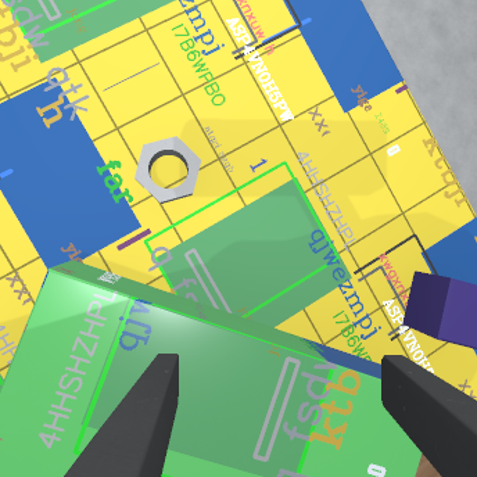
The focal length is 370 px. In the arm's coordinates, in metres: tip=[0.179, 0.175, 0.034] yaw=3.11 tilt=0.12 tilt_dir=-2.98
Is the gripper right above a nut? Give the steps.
Nut: at (167, 150)
Spot straight below the gripper: (263, 352)
Error right in the image ~ -0.039 m
Error up in the image ~ 0.081 m
Image right, in the arm's axes = (cos(yaw), sin(yaw)) = (cos(3.11), sin(3.11)) = (-1.000, 0.032)
Image up, in the arm's axes = (-sin(yaw), cos(yaw)) = (-0.032, -1.000)
Move = error right * image right + error up * image up = -0.039 * (-1.000, 0.032) + 0.081 * (-0.032, -1.000) = (0.036, -0.082) m
Goal = tip + move = (0.179, 0.175) + (0.036, -0.082) = (0.215, 0.093) m
Length of the move = sqrt(0.036**2 + (-0.082)**2) = 0.090 m
Lined up (within 0.02 m)? 0.090 >= 0.02, so no
